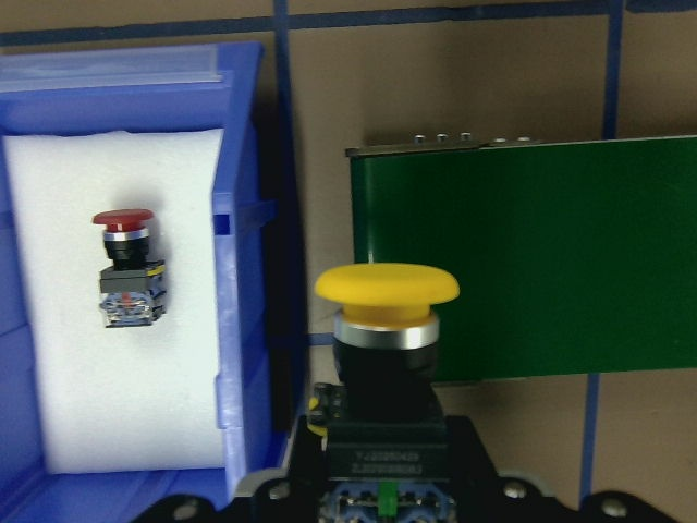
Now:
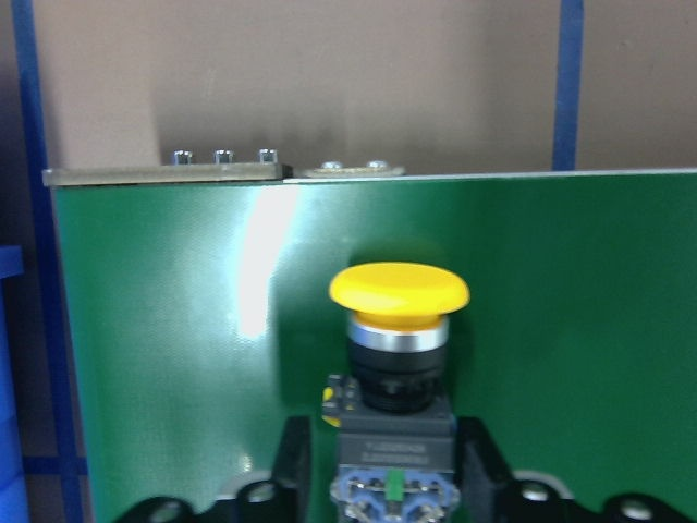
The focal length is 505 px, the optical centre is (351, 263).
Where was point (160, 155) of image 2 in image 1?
[365, 140]
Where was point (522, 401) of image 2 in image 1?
[601, 265]
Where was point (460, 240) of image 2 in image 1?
[570, 179]
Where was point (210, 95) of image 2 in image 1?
[397, 103]
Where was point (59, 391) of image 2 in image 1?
[294, 292]
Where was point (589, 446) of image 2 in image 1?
[636, 288]
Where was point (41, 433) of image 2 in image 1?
[281, 320]
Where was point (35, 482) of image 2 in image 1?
[274, 353]
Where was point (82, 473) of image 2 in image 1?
[306, 346]
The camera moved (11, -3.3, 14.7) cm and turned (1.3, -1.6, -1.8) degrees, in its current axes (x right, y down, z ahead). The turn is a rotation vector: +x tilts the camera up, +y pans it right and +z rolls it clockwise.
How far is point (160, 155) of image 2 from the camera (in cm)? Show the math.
Match in image 1: (365, 140)
Lens distortion: small
Corrected for the turn = (365, 140) rotated by (-1.3, 1.6, 1.8) degrees = (383, 153)
Shift in x = 383 - 160 = 223 px
Pixels from centre = 383 - 351 = 32 px
Depth = (focal length * move right - pixels from centre * move ahead) / shift = (505 * 11 - 32 * 14.7) / 223 = (5555 - 470.4) / 223 = 5084.6 / 223 = 22.8 cm
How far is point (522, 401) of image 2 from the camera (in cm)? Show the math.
Match in image 1: (601, 265)
Lens distortion: small
Corrected for the turn = (601, 265) rotated by (-1.3, 1.6, 1.8) degrees = (619, 285)
Shift in y = 285 - 401 = -116 px
Pixels from centre = 285 - 263 = 22 px
Depth = (focal length * move down - pixels from centre * move ahead) / shift = (505 * (-3.3) - 22 * 14.7) / (-116) = (-1666.5 - 323.4) / (-116) = -1989.9 / (-116) = 17.2 cm
